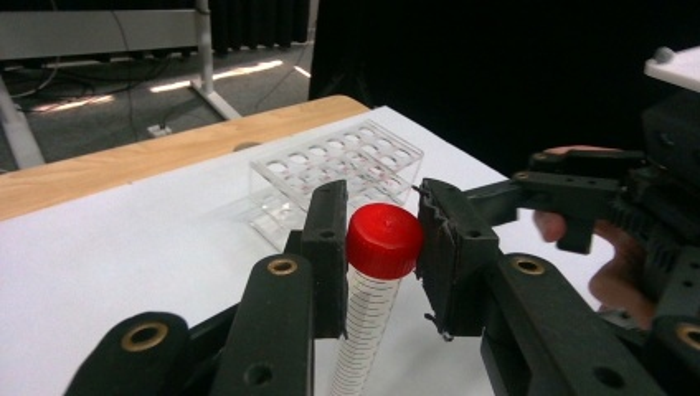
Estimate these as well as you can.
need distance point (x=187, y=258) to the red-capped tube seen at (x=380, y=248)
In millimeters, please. 260
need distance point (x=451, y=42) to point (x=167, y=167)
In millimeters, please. 963
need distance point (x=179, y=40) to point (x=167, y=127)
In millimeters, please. 409
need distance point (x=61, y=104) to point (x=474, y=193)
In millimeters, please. 1870
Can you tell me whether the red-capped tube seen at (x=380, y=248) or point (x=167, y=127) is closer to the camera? red-capped tube seen at (x=380, y=248)
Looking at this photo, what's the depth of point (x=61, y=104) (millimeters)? 1498
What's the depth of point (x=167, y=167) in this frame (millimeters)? 418
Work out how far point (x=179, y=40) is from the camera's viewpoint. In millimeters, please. 1582
